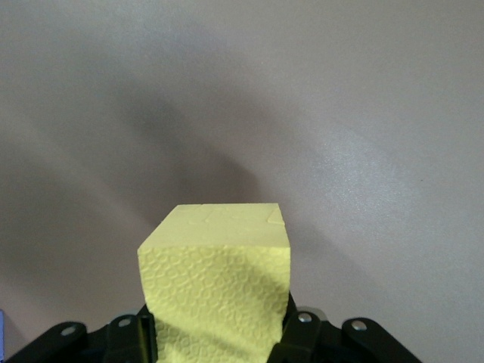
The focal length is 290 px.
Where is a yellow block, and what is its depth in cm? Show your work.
Location: (215, 260)
Edge pixels: (141, 283), (289, 283)
Span in the image = 289 - 141 = 148 px
True span ≈ 5.7 cm
Depth = focal length * true span / span in the image = 290 * 5.7 / 148 = 11.2 cm
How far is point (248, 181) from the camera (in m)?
0.227
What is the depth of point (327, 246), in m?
0.229
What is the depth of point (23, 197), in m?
0.249
